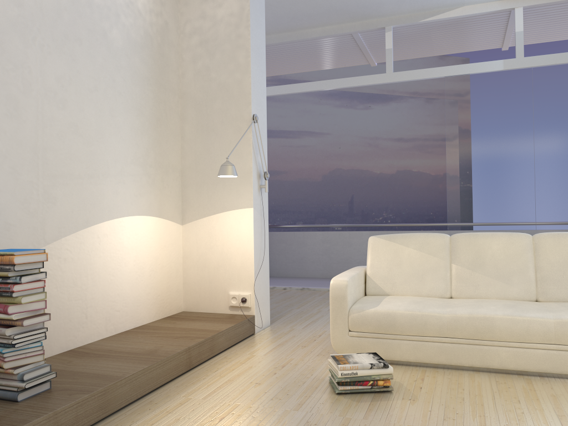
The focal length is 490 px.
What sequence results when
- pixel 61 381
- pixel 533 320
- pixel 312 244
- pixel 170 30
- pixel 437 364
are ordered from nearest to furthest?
1. pixel 61 381
2. pixel 533 320
3. pixel 437 364
4. pixel 170 30
5. pixel 312 244

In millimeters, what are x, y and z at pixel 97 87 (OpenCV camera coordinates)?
(-1318, -884, 3475)

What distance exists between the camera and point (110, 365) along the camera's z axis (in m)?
2.82

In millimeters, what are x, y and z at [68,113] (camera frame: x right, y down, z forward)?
(-1408, -650, 3213)

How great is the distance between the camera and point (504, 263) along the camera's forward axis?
141 inches

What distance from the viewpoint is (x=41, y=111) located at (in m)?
3.01

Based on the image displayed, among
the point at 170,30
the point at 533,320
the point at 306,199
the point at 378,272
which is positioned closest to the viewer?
the point at 533,320

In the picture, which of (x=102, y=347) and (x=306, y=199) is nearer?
(x=102, y=347)

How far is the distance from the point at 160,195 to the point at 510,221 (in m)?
4.17

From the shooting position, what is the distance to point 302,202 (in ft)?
37.0

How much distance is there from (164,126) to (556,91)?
14.9 feet

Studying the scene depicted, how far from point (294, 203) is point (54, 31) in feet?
27.3

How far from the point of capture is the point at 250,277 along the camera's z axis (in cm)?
425

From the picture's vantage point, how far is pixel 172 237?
4.33 m

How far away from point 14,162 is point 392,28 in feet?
17.2

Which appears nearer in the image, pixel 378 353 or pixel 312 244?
pixel 378 353

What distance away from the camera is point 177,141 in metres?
4.44

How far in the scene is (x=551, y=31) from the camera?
22.1 feet

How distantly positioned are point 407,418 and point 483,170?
4342 mm

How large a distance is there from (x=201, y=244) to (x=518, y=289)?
8.51 feet

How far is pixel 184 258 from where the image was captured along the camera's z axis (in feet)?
14.7

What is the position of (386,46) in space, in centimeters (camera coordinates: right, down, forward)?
(134, -217, 642)

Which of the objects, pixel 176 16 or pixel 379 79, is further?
pixel 379 79
